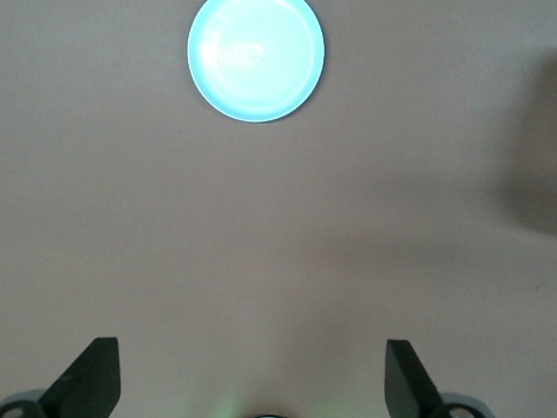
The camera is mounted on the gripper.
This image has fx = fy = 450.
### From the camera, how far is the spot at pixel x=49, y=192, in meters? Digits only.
0.682

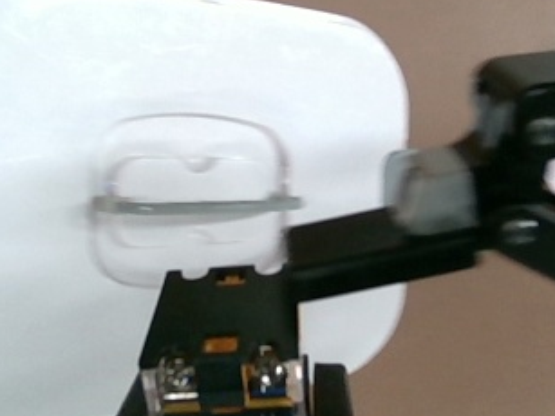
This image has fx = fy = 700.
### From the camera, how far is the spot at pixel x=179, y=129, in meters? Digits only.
0.388

